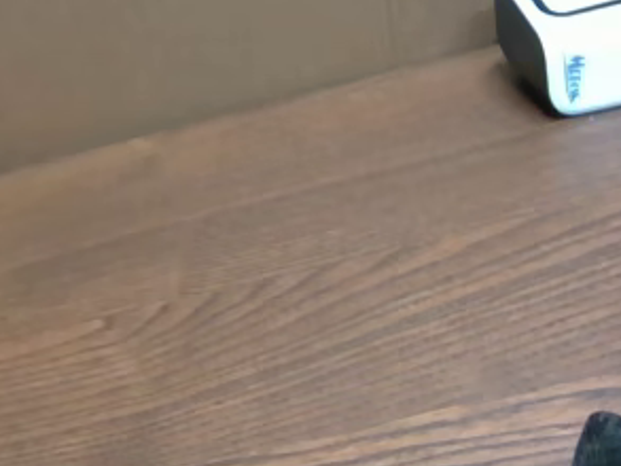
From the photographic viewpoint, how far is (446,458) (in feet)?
0.952

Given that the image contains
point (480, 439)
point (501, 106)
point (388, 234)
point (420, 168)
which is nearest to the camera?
point (480, 439)

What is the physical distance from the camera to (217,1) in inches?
22.75

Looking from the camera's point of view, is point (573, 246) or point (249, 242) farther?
point (249, 242)

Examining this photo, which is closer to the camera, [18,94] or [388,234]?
[388,234]

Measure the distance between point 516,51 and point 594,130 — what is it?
9.5cm

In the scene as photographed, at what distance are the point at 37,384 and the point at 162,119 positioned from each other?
0.323 metres

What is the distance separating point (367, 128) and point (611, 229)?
0.205 metres

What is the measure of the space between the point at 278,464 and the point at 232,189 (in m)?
0.246

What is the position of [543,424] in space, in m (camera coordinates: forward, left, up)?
(0.298, -0.092, -0.077)

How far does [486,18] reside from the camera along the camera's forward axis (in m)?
0.624

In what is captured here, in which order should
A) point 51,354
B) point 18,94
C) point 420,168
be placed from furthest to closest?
point 18,94
point 420,168
point 51,354

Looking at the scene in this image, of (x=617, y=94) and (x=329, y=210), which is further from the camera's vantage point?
(x=617, y=94)

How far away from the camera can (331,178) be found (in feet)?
1.600

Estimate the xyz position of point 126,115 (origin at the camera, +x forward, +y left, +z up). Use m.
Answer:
(0.616, 0.170, 0.109)

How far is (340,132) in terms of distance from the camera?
1.788 ft

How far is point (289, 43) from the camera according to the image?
0.607m

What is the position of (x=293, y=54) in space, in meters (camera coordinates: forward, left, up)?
(0.613, 0.016, 0.159)

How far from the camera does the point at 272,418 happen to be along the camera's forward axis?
320mm

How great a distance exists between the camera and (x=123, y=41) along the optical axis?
58.2 centimetres

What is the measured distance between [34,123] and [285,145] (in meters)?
0.244

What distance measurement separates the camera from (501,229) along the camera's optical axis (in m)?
0.410

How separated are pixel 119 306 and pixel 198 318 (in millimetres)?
56
